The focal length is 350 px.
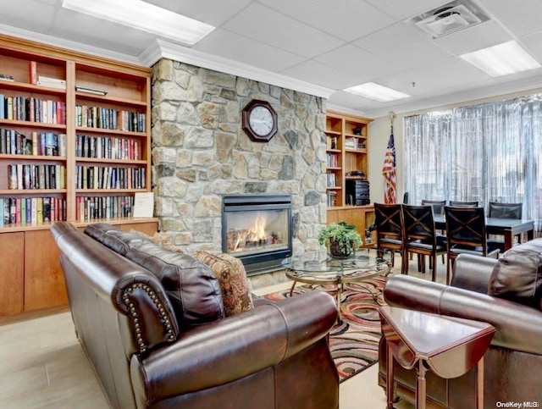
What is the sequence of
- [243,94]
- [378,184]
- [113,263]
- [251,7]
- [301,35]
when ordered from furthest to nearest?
[378,184] > [243,94] > [301,35] > [251,7] > [113,263]

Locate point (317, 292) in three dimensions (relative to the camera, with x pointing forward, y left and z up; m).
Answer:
(1.61, -0.21, -0.40)

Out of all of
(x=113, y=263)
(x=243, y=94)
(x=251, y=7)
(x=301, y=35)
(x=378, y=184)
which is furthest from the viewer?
(x=378, y=184)

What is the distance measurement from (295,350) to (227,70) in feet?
11.0

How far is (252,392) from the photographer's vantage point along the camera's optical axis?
52.0 inches

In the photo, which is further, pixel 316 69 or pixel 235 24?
pixel 316 69

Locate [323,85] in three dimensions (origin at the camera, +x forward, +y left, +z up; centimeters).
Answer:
(480, -72, 162)

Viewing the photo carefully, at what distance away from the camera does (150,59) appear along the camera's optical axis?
145 inches

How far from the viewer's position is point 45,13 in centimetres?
286

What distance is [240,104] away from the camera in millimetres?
4113

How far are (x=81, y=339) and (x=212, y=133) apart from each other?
2.37m

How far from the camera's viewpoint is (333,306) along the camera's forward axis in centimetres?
157

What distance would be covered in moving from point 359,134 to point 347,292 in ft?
12.2

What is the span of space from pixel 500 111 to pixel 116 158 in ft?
16.7

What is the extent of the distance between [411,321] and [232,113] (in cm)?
322

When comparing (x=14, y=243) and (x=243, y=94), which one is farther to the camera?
(x=243, y=94)

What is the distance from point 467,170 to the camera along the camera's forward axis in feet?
17.3

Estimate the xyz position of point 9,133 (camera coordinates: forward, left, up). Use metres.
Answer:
(3.15, 2.34, 0.64)

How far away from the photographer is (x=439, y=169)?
5609mm

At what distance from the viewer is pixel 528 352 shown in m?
1.31

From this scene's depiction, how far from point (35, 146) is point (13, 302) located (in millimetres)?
1406

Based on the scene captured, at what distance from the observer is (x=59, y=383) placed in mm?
2070

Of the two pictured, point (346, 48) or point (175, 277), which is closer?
point (175, 277)
